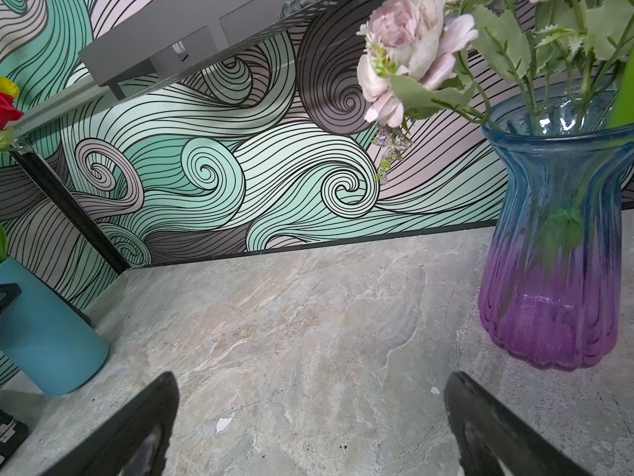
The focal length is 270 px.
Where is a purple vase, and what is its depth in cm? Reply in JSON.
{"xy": [550, 286], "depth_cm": 22.3}
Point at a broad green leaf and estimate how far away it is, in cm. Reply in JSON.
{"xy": [500, 43], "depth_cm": 20.2}
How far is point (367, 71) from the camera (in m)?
0.170
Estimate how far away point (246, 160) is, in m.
0.537
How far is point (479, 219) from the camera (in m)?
0.479
